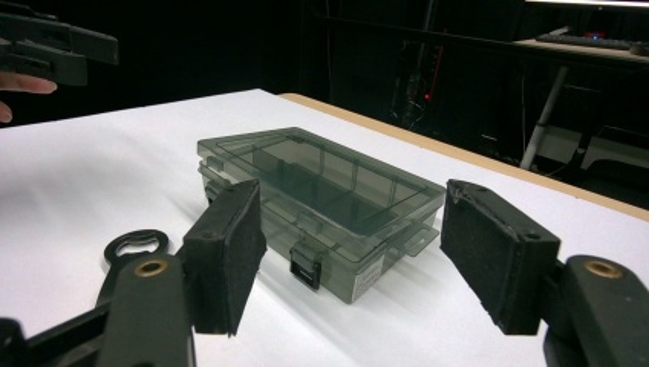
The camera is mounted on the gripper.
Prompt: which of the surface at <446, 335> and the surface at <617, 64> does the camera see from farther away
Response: the surface at <617, 64>

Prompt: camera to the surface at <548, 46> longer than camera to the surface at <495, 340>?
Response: yes

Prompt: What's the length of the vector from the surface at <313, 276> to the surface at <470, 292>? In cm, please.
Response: 12.2cm

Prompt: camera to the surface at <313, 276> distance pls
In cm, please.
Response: 23.4cm

